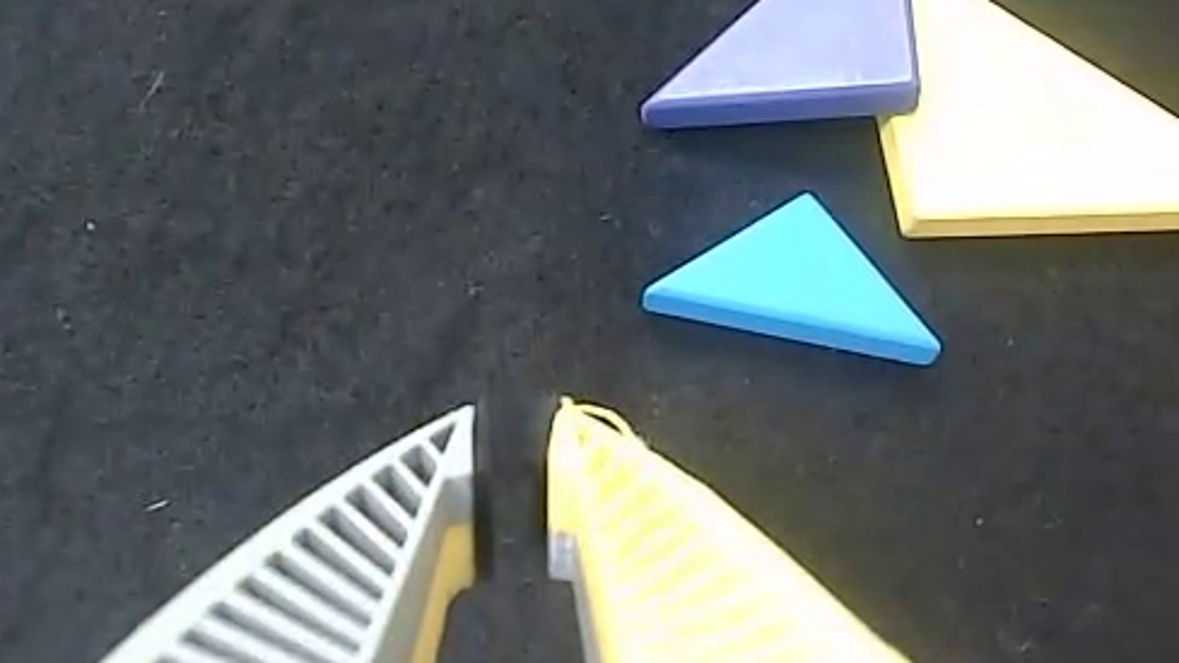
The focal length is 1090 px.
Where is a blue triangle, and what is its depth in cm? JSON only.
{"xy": [794, 280], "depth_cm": 18.1}
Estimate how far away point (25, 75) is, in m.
0.211
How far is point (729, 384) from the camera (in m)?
0.182
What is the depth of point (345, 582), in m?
0.102
